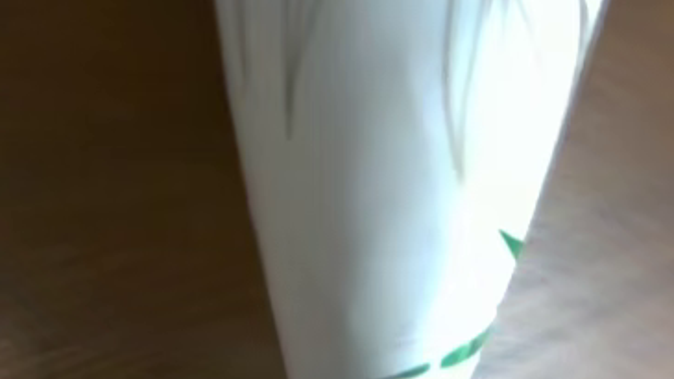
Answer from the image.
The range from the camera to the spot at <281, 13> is 8.9 cm.
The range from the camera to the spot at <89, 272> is 10.0 cm.
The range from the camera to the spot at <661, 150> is 13.4 cm.
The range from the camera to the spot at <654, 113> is 12.9 cm.
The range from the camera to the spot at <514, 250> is 13.0 cm.
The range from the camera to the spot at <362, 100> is 9.1 cm.
